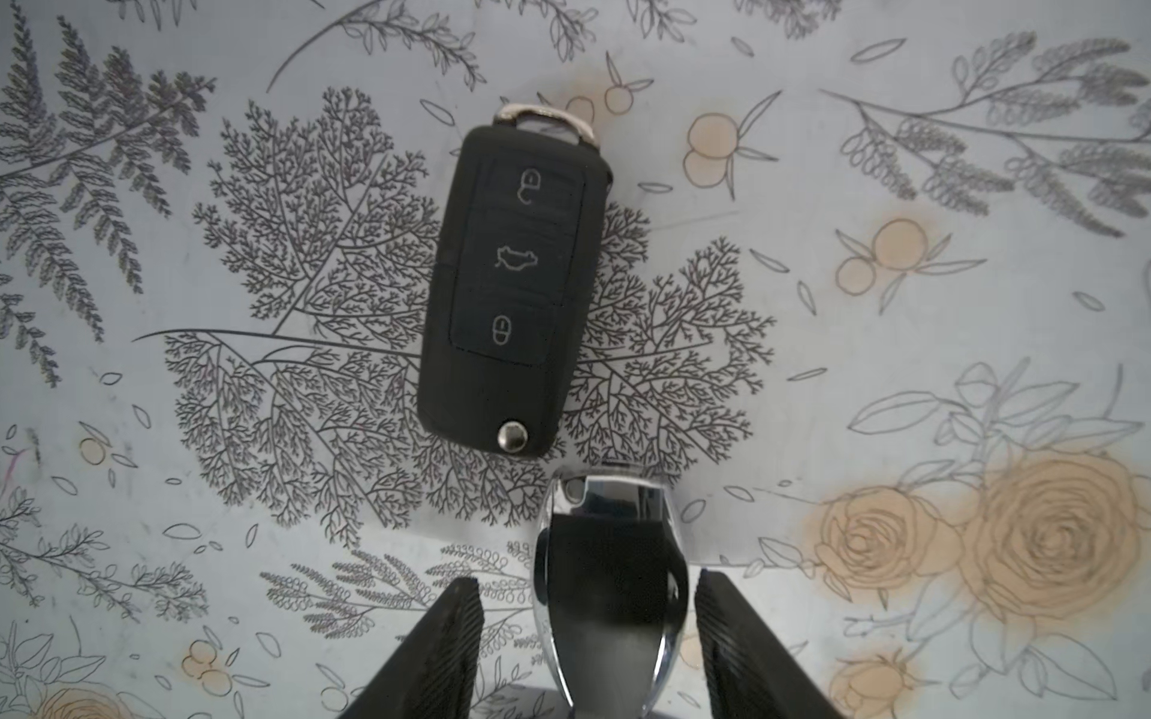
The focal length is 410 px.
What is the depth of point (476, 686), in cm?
11.4
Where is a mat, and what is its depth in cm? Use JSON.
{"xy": [187, 186], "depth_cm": 10.0}
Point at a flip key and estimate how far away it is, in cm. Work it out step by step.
Location: (511, 287)
Endpoints: (435, 264), (591, 295)
Span in the image = sqrt((591 - 435)^2 + (295 - 264)^2) = 159 px
Real span: about 3.2 cm
Distance = focal length * real span / span in the image = 410 * 3.2 / 159 = 8.3 cm
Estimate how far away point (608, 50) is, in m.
0.089
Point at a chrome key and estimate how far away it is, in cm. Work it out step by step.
Location: (614, 561)
Endpoints: (533, 592), (689, 592)
Span in the image = 689 - 533 = 156 px
Real span: about 3.3 cm
Distance = focal length * real span / span in the image = 410 * 3.3 / 156 = 8.7 cm
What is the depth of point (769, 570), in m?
0.103
